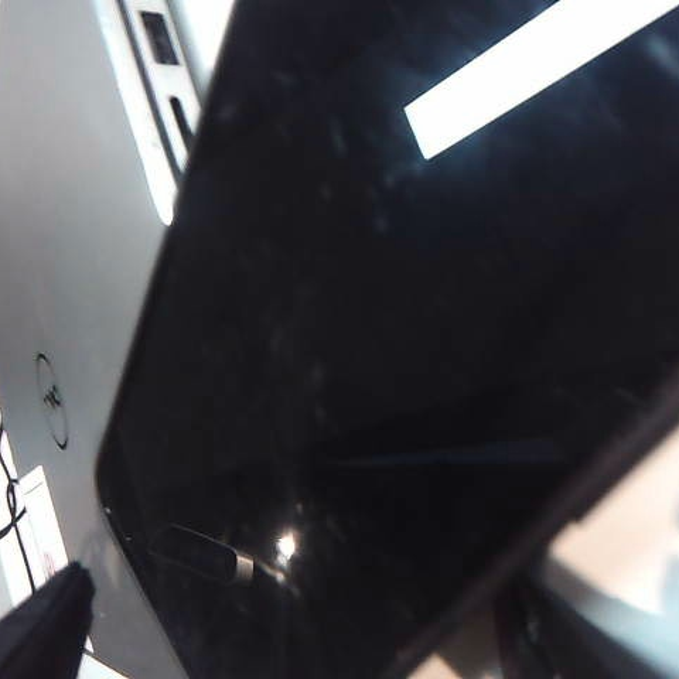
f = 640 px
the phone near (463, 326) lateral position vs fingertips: right 2.2 cm
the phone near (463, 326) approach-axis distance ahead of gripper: 1.0 cm
